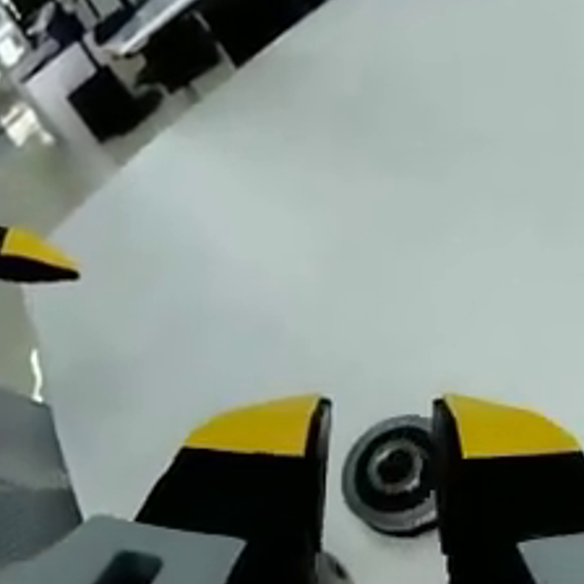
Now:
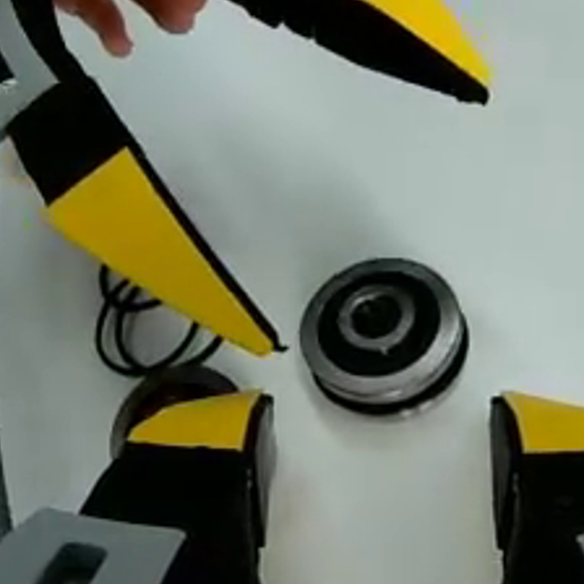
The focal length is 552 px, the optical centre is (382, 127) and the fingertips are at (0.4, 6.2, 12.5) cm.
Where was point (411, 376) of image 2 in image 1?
[427, 506]
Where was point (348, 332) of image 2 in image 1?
[376, 482]
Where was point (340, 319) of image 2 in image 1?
[369, 472]
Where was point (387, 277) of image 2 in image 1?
[400, 432]
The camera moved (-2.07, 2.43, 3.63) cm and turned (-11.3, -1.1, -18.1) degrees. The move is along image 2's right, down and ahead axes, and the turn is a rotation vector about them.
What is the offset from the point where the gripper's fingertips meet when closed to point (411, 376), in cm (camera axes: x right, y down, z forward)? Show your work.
Match in image 1: (427, 506)
Lens distortion: too large to triangulate
Depth by eye ≈ 12.1 cm
Right of the camera ≈ 0.7 cm
Down from the camera ≈ 5.9 cm
Offset = (right, down, depth) − fingertips = (0.7, 5.9, 12.1) − (0.4, 6.2, 12.5) = (0.3, -0.3, -0.4) cm
Between the fingers? yes
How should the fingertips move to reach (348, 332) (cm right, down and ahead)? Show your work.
Match in image 1: (376, 482)
Lens distortion: too large to triangulate
Depth by eye ≈ 13.1 cm
Right of the camera ≈ -0.9 cm
Down from the camera ≈ 5.1 cm
Offset = (right, down, depth) − fingertips = (-0.9, 5.1, 13.1) − (0.4, 6.2, 12.5) = (-1.3, -1.1, 0.6) cm
Between the fingers? maybe
